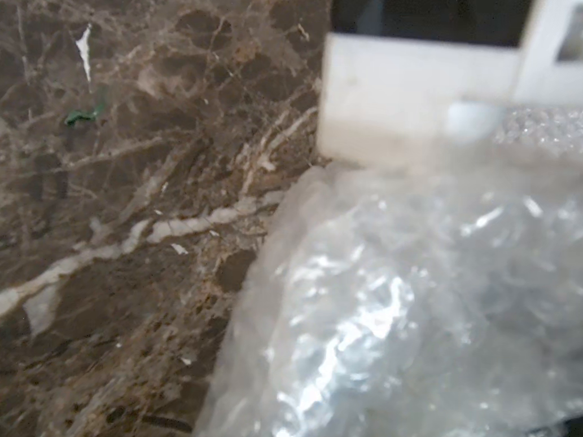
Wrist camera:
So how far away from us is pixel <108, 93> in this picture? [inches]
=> 5.0
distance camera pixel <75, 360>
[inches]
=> 4.2
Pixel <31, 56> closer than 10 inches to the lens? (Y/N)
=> Y
